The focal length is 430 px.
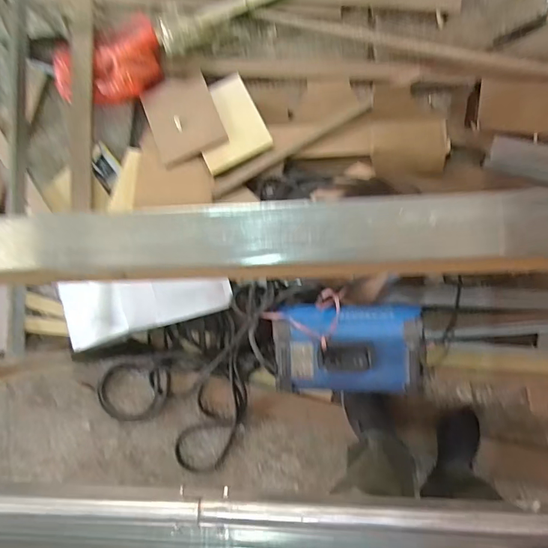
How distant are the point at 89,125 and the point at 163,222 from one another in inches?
15.56

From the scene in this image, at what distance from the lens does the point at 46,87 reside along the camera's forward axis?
1337mm

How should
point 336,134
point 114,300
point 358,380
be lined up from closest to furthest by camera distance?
1. point 358,380
2. point 114,300
3. point 336,134

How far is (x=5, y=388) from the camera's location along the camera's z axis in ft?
4.57

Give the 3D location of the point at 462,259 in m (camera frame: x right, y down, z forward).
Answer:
(0.498, -0.039, 1.149)

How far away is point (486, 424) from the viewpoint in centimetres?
119.2

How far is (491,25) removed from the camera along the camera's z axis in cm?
117.7

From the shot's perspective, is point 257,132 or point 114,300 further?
point 257,132

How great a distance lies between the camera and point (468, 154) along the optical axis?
1162mm

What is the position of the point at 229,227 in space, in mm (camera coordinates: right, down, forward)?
(-124, -130, 1214)

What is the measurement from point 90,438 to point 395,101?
1.33 meters

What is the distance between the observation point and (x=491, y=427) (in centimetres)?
118.4

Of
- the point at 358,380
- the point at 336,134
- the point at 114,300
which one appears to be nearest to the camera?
the point at 358,380

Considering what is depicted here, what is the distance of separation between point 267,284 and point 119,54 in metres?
0.79

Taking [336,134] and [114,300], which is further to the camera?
[336,134]

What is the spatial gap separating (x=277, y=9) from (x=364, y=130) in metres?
0.43

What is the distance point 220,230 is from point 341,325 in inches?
18.24

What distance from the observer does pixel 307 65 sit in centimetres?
123.4

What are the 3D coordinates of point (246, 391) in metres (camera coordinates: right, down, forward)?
(-0.079, 0.340, 1.257)

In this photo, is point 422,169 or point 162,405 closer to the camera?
point 422,169

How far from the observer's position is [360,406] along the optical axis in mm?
1160

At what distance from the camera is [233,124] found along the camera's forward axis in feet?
3.97

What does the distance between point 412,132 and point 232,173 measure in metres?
0.49
